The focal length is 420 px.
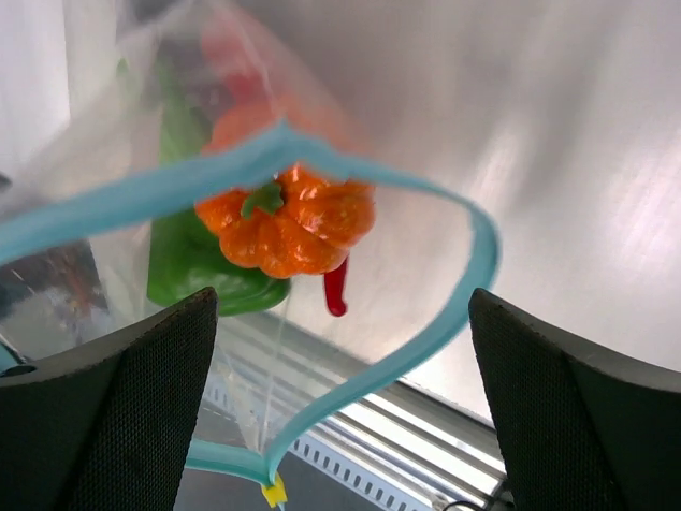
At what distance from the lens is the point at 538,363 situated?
92 millimetres

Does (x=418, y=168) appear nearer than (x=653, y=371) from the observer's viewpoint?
No

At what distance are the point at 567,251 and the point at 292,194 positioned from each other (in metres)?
0.150

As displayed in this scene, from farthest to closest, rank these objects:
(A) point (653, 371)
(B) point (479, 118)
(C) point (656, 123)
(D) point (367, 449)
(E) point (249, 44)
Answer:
(D) point (367, 449) → (E) point (249, 44) → (B) point (479, 118) → (C) point (656, 123) → (A) point (653, 371)

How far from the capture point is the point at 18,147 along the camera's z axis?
1.442ft

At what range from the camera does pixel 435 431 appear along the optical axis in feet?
1.046

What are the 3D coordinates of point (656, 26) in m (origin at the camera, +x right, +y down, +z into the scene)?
(0.132, -0.096, 0.173)

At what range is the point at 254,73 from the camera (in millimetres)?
268

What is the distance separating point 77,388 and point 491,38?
219 mm

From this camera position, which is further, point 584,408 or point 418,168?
point 418,168

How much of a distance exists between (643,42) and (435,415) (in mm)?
259

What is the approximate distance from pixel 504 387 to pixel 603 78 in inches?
6.19

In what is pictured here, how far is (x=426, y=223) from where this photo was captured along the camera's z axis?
25.7 centimetres

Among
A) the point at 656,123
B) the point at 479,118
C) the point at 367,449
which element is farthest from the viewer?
the point at 367,449

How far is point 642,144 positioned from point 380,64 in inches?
5.34

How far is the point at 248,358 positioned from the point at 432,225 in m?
0.227

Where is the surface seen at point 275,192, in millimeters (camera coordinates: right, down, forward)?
(-30, -29, 194)

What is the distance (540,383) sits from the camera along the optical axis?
0.091m

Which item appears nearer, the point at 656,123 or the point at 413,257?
the point at 656,123

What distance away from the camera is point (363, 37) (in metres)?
0.231

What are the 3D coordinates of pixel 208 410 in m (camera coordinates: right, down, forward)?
(-0.145, 0.171, 0.459)

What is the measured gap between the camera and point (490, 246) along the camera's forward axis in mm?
242

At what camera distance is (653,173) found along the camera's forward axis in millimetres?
193
